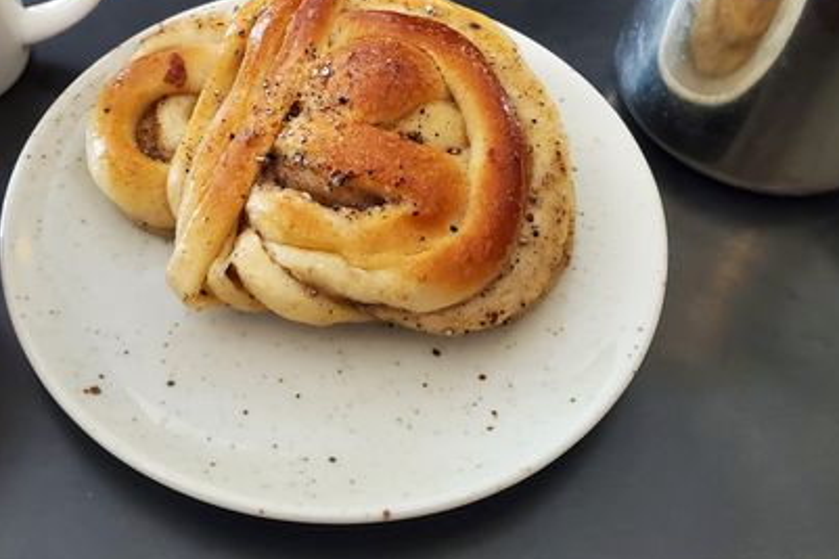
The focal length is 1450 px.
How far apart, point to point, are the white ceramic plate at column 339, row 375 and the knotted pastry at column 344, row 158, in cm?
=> approx 5.8 centimeters
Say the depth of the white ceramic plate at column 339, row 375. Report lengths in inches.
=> Maybe 15.3 inches.
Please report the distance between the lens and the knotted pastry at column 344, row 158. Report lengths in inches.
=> Roughly 15.4 inches.
